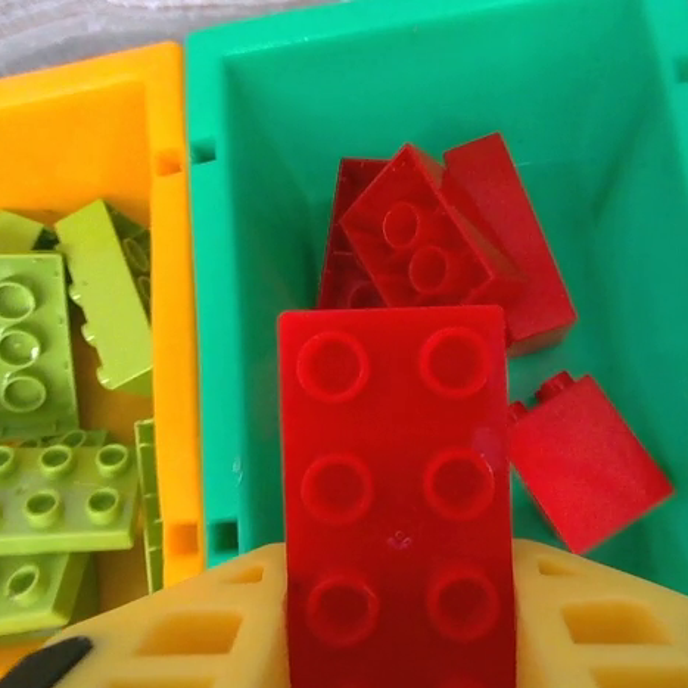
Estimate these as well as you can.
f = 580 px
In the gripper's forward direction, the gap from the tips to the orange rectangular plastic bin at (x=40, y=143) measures 10 cm.
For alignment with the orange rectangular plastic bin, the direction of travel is left.
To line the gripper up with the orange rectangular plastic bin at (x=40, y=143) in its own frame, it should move 10 cm to the left and 6 cm up.
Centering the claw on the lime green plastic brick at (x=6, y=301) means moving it 13 cm to the left and 1 cm up.
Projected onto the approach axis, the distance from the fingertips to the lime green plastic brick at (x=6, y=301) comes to 11 cm.
